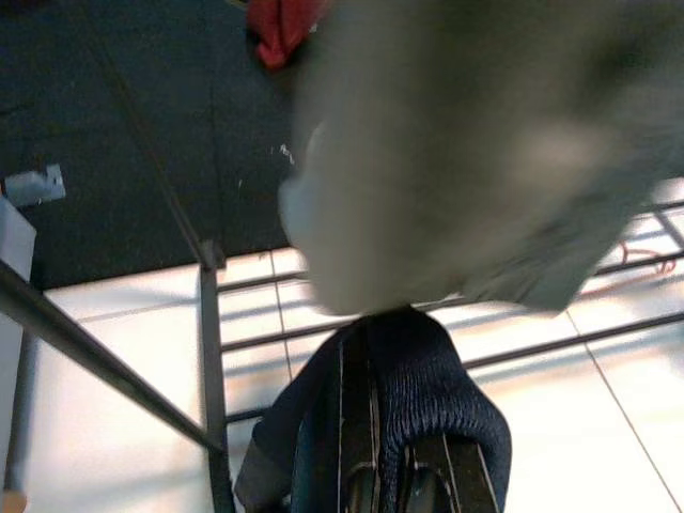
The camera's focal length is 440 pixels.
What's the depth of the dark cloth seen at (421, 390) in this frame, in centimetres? 7.5 cm.
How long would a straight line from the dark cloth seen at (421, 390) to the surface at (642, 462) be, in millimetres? 876 mm.
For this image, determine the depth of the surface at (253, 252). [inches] 36.2 in.
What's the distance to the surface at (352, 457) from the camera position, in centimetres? 6.7 cm.
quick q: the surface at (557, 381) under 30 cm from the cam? Nope.
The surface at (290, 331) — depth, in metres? 0.718 m.
